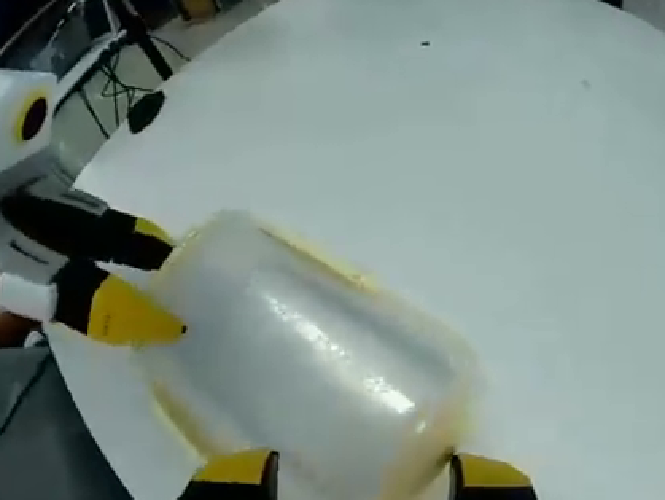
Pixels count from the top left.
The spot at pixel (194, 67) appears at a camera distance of 0.56 meters.
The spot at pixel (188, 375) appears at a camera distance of 0.16 meters.
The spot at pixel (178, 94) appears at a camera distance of 0.51 meters.
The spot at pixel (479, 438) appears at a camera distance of 0.16 meters.
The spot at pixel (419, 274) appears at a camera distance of 0.22 meters.
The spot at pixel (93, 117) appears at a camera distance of 2.17 meters.
